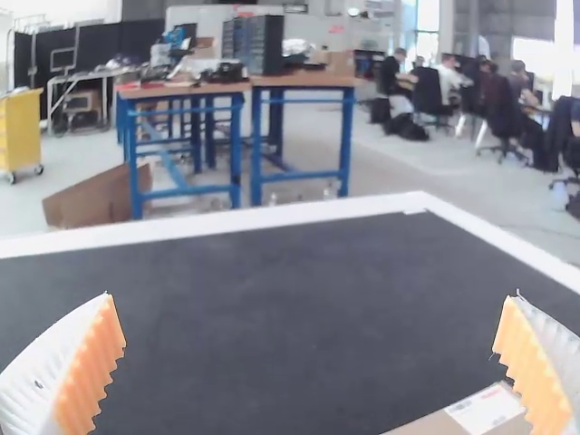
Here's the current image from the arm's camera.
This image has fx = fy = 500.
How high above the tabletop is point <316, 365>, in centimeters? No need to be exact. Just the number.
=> 0
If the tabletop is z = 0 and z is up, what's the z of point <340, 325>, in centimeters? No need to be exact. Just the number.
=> 0
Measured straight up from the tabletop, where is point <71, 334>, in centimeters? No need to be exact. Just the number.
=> 29
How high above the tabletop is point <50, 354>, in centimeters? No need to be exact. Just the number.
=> 29
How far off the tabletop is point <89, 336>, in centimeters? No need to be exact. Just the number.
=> 29
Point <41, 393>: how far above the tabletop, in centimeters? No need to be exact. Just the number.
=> 29
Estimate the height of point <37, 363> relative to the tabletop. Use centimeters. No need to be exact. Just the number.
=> 29
